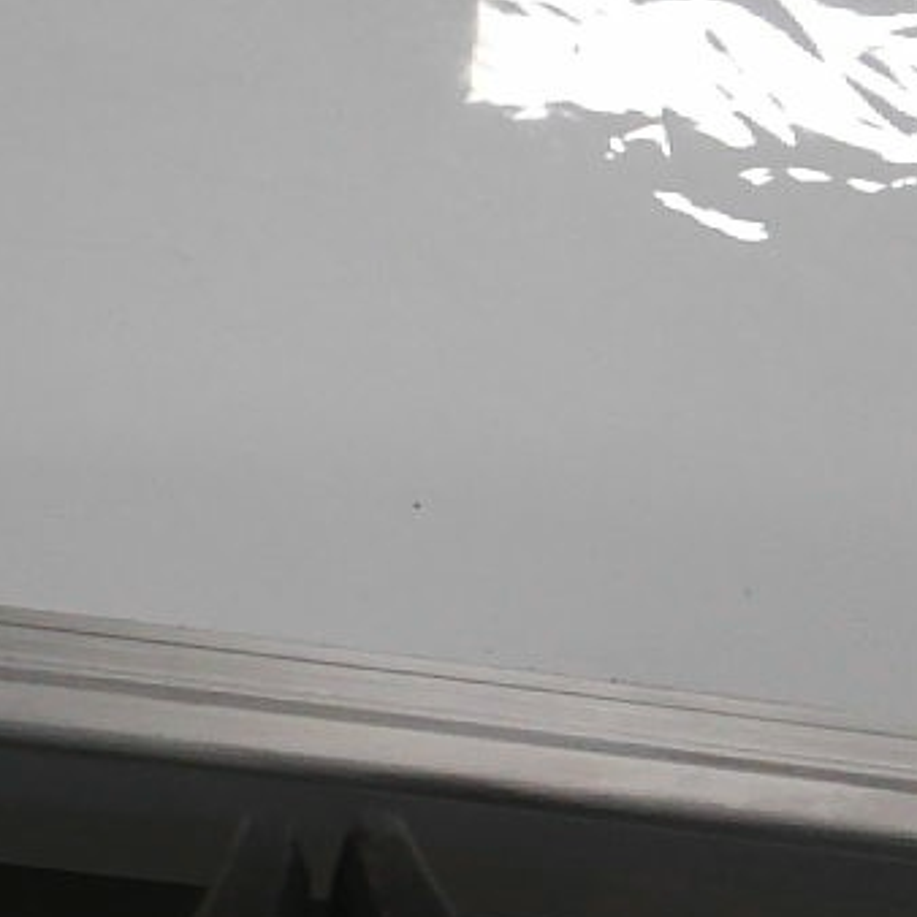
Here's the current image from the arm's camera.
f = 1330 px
Question: Where in the image can you see the rail?
Answer: (x=329, y=720)

